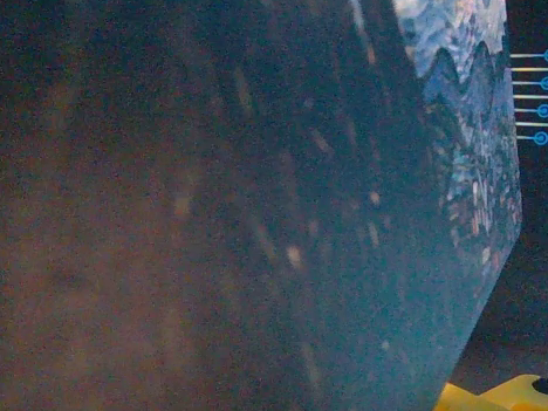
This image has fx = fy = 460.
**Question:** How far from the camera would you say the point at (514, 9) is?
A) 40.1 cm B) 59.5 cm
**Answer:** B

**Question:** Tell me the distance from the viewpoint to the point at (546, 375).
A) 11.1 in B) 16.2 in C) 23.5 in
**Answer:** C

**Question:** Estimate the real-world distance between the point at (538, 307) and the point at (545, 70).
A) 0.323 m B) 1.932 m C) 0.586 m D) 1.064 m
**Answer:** A

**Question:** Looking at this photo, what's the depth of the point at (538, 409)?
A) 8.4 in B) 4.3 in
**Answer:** B

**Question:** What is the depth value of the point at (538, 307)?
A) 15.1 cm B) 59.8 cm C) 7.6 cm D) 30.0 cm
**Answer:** B

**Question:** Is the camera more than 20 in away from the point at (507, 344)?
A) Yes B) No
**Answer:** A

